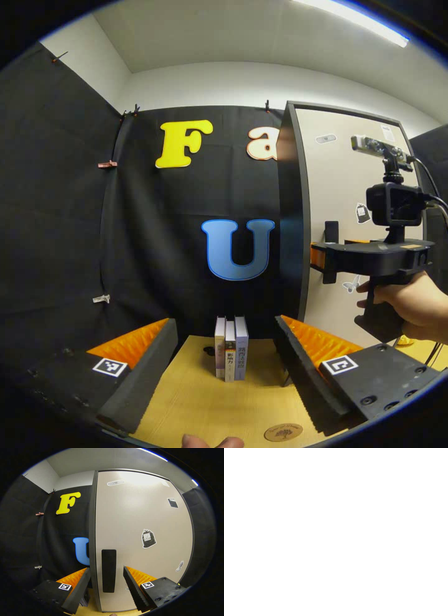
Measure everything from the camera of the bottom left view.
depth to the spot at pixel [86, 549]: 61.4 centimeters
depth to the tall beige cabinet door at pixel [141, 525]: 17.3 centimeters
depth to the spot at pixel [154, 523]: 17.1 centimeters
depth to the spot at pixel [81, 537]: 61.9 centimeters
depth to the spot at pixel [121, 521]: 17.6 centimeters
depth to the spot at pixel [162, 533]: 16.7 centimeters
